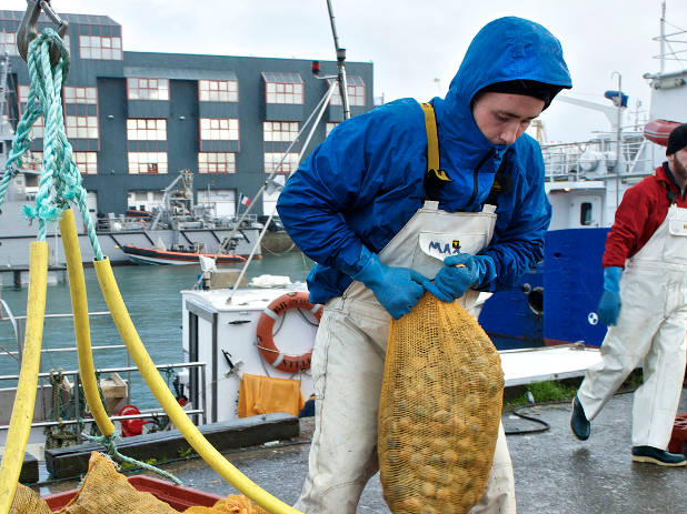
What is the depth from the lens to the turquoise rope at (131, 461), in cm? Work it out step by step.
Edge pixels: (102, 435), (179, 485)
True size across the line of sight ≈ 31.1 cm
Apparent size = √((179 − 102)² + (485 − 435)²) = 92 px
Focal length ≈ 840 px
Distance = focal length × true size ÷ apparent size = 840 × 31.1 ÷ 92 = 284.0 cm
